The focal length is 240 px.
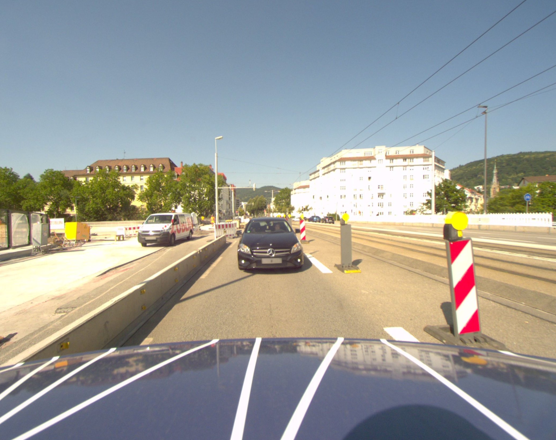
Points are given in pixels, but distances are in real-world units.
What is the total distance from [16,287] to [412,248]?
41.8 feet

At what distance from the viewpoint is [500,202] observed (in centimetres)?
5858

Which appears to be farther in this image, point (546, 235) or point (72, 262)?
point (546, 235)

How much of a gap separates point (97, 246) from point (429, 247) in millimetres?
18318

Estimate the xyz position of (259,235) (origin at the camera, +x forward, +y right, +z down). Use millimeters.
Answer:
(8324, -669, 527)

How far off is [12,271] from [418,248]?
14678mm

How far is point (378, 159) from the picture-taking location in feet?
264

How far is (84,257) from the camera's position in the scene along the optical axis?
10.5 metres

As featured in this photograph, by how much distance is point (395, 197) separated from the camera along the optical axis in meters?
80.3

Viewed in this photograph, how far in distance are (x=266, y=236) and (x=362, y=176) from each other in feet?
262

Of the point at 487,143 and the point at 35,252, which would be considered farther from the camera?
the point at 487,143

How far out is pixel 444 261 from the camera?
7518 mm

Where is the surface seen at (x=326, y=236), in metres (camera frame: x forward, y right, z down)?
(15.18, 2.90, 1.00)

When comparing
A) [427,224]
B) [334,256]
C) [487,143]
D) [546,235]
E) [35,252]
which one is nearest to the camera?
[334,256]

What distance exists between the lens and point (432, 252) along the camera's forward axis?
9027mm

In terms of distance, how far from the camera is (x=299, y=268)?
20.2 ft

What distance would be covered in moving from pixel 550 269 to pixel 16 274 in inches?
589

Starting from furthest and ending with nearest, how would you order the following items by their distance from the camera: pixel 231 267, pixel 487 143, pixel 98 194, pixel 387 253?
pixel 98 194 > pixel 487 143 > pixel 387 253 > pixel 231 267

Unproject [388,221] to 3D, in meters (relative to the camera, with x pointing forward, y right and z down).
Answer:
(39.96, 17.28, 0.14)

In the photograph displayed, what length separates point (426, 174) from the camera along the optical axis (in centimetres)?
7912

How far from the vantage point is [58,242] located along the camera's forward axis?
14.9 metres

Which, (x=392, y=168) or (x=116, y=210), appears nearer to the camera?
(x=116, y=210)

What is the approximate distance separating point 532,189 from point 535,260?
71290 mm
